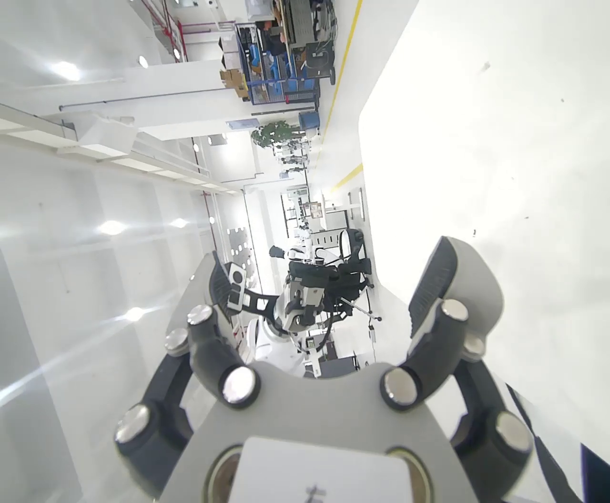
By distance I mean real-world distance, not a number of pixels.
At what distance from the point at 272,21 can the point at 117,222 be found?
4.983 m

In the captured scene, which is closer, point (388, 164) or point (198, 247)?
point (388, 164)

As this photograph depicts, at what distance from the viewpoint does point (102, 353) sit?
3.769 metres

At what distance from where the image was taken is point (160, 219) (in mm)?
5689

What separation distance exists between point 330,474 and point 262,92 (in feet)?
17.816

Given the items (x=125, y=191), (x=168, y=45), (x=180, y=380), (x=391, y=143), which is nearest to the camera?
(x=180, y=380)

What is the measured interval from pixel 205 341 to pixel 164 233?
22.954 feet

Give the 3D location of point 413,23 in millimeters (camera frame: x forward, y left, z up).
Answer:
(360, -153, 360)

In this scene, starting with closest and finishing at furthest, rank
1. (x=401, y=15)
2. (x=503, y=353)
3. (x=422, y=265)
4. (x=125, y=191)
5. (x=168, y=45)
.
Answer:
(x=503, y=353), (x=422, y=265), (x=401, y=15), (x=125, y=191), (x=168, y=45)

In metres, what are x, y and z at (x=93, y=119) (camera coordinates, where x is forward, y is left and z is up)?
(4.030, 4.359, 2.201)

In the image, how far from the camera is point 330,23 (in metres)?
2.982

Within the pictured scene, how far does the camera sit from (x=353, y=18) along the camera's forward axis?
90.98 inches

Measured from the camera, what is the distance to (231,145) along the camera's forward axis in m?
7.086

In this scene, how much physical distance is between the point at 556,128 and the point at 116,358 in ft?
19.679

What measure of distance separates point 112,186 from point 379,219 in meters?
6.500

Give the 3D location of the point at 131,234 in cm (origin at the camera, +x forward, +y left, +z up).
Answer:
(487.5, 439.2, 2.6)

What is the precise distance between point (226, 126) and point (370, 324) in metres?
5.252

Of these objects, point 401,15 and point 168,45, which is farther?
point 168,45

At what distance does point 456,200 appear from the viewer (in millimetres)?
330

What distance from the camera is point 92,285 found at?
393.4 centimetres

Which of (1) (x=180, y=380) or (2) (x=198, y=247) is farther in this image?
(2) (x=198, y=247)

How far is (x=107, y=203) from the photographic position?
4602 millimetres

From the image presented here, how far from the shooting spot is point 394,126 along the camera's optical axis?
1.598ft
